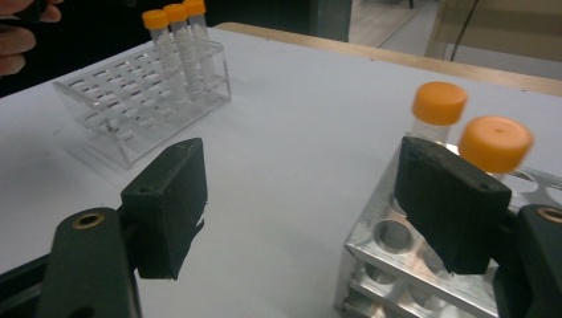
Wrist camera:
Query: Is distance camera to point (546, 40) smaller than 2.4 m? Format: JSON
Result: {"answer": true}
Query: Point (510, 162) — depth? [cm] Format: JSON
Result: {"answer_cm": 9.8}
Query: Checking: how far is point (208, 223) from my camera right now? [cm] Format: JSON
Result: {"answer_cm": 23.4}
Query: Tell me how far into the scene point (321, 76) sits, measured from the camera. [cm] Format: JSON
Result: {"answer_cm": 41.7}
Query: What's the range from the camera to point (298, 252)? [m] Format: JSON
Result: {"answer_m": 0.212}
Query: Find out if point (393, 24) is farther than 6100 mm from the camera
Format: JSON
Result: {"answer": false}
